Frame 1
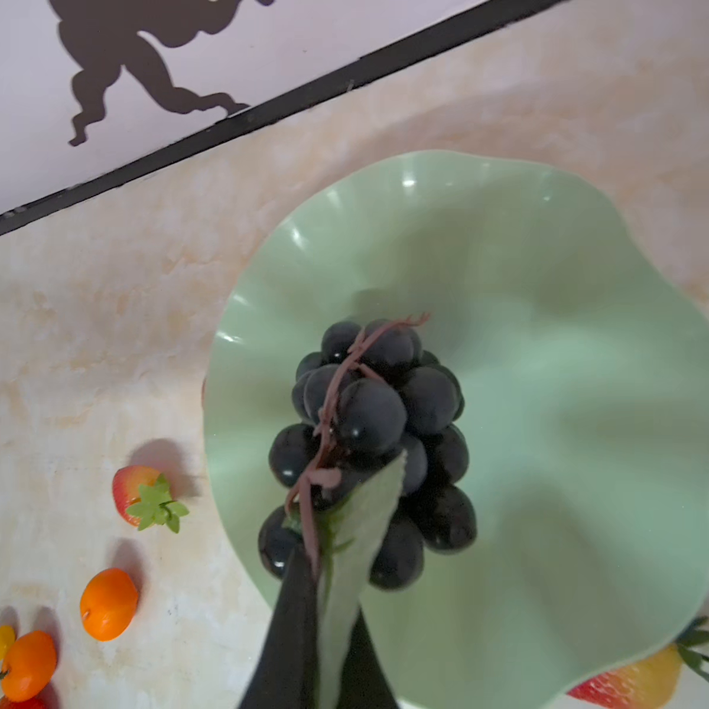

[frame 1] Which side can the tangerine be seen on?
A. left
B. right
A. left
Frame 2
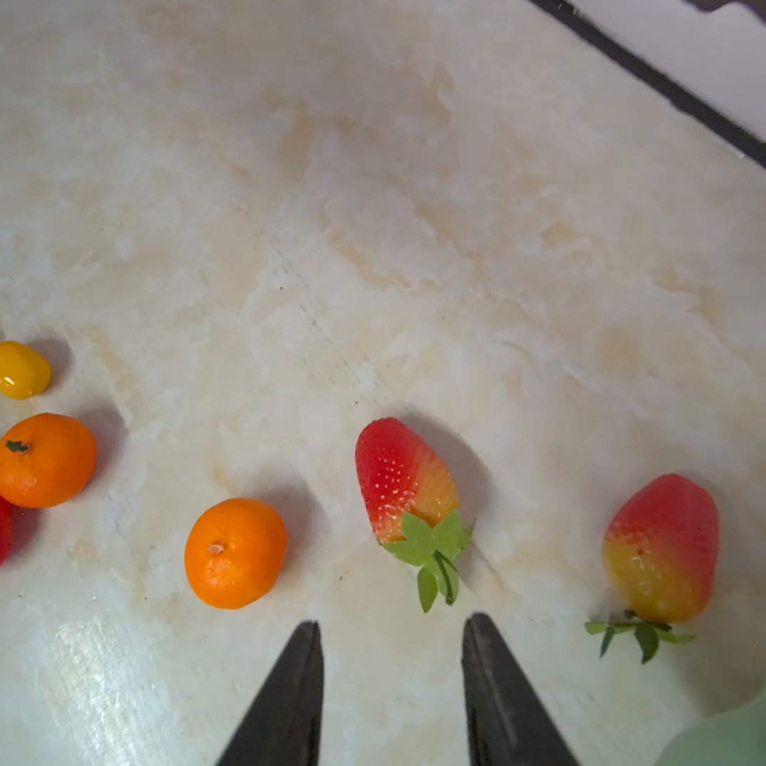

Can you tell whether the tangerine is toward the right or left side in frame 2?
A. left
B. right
A. left
